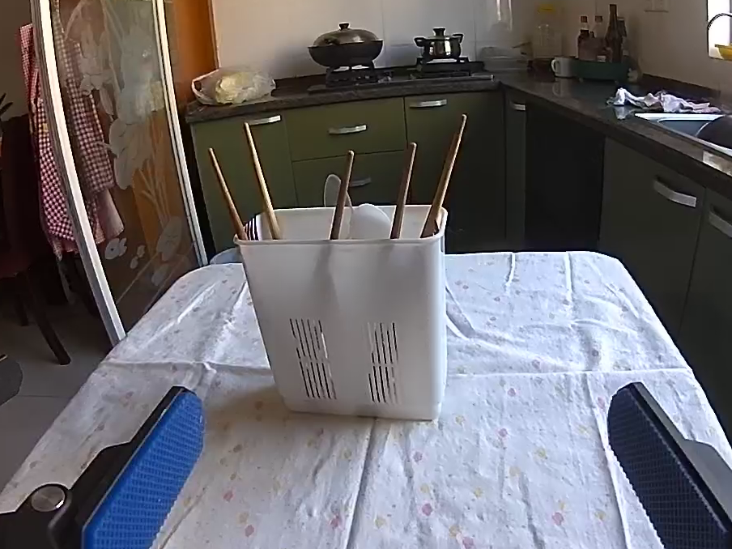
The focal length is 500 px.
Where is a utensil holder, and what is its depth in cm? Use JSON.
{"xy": [351, 308], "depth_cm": 34.3}
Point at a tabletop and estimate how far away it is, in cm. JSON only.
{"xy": [485, 532], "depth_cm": 28.3}
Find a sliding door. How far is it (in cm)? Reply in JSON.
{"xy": [96, 87], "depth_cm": 118.9}
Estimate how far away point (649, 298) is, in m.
0.968
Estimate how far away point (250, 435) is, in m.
0.379
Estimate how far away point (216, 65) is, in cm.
226.7
